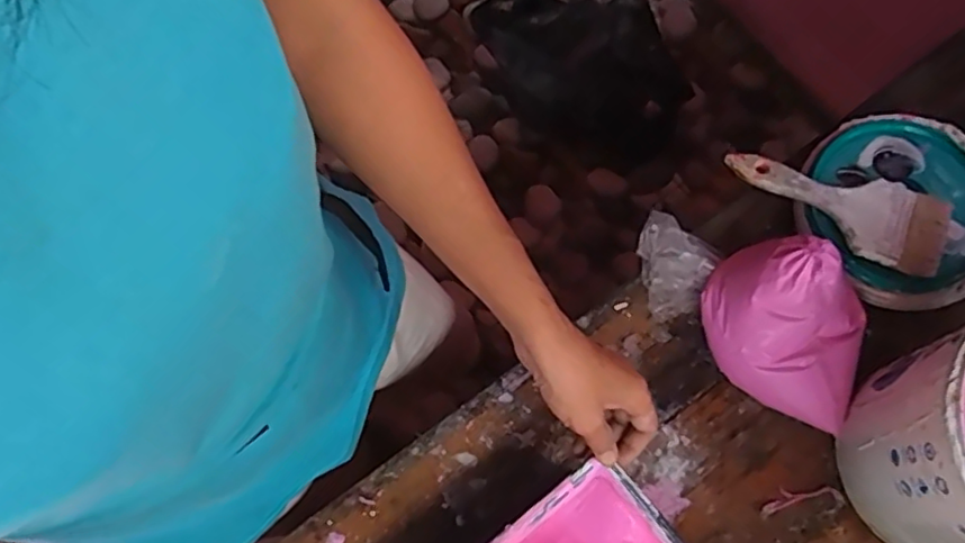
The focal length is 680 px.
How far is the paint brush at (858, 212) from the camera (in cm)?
57.1
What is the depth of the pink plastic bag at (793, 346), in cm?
54.9
